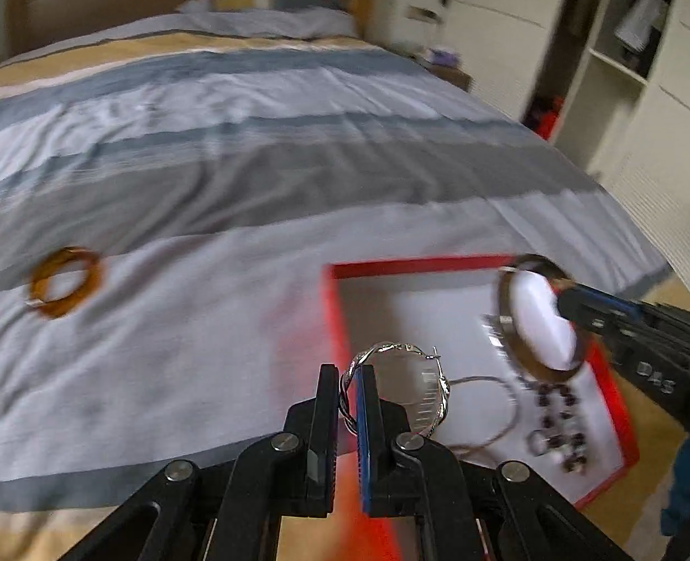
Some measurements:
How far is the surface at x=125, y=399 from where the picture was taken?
~0.177 meters

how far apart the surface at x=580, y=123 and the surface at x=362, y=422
~1.753 meters

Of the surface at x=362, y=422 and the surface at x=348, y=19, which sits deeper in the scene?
the surface at x=348, y=19

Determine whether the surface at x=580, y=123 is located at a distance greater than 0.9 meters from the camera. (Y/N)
Y

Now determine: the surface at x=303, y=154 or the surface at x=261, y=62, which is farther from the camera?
the surface at x=261, y=62

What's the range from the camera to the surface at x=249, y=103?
~0.519 meters

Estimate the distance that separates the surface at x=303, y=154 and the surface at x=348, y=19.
~1.270 meters

